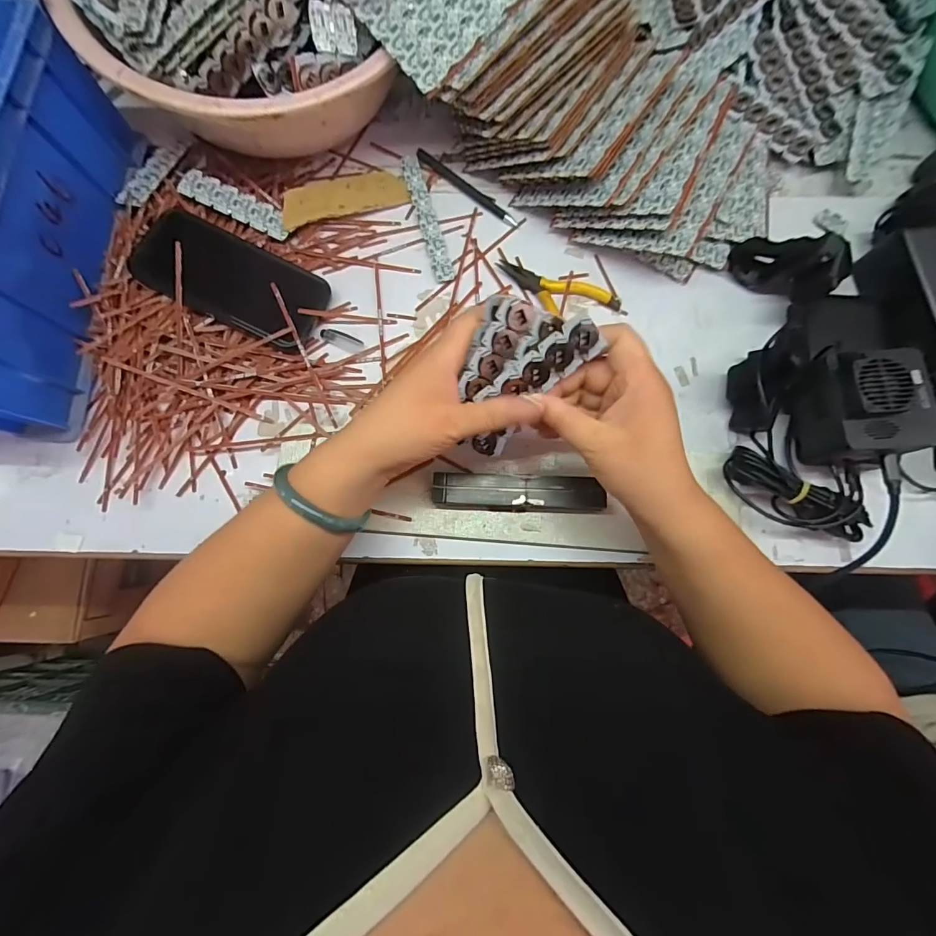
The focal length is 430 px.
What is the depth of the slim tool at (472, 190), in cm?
43.8
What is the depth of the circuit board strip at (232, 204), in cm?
41.7
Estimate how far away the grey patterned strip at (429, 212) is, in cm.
43.2
